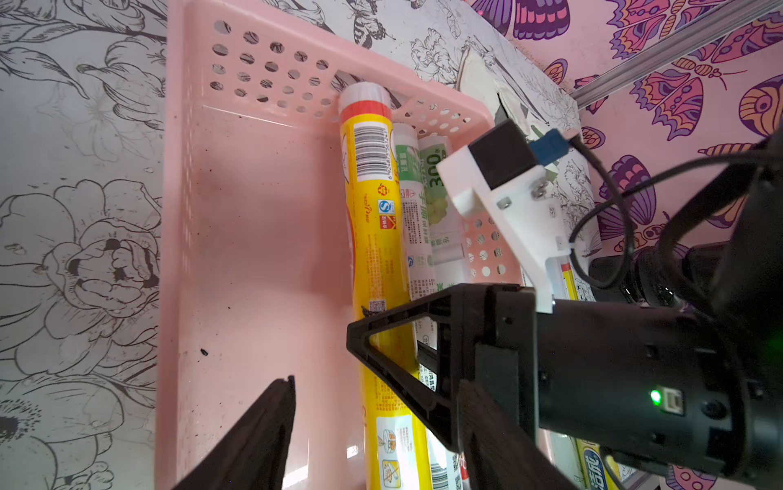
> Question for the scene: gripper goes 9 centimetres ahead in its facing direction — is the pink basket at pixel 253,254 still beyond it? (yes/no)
Yes
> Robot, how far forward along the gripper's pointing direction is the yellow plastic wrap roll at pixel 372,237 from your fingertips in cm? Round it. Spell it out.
Nine centimetres
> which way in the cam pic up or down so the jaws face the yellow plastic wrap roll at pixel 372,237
Up
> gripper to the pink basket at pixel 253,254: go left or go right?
Left
